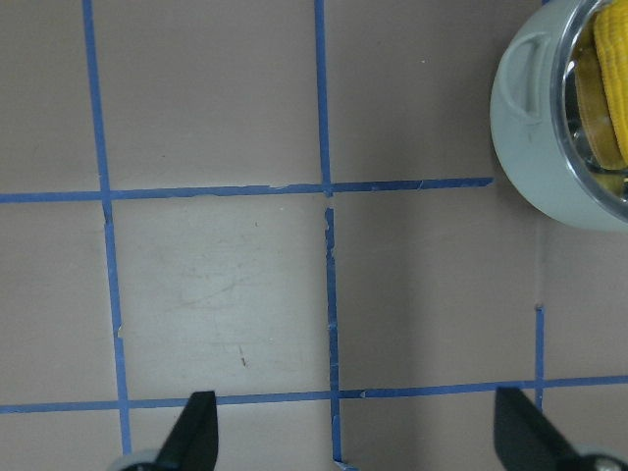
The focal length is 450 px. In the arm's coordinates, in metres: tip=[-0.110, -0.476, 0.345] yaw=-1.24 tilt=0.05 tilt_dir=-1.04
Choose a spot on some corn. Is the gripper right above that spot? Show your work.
Corn: at (611, 20)
Going straight down, the gripper lands at: (313, 259)
Offset right in the picture: about 0.272 m
Offset up in the picture: about 0.229 m
Picture right, in the arm's axes = (cos(yaw), sin(yaw)) = (cos(-1.24), sin(-1.24)) = (0.325, -0.946)
Picture up, in the arm's axes = (-sin(yaw), cos(yaw)) = (0.946, 0.325)
Move = offset right * picture right + offset up * picture up = 0.272 * (0.325, -0.946) + 0.229 * (0.946, 0.325) = (0.305, -0.183) m
New position = tip + move = (-0.110, -0.476) + (0.305, -0.183) = (0.195, -0.659) m
Length of the move = sqrt(0.305^2 + (-0.183)^2) = 0.356 m
Lined up (within 0.02 m)? 0.356 >= 0.02, so no
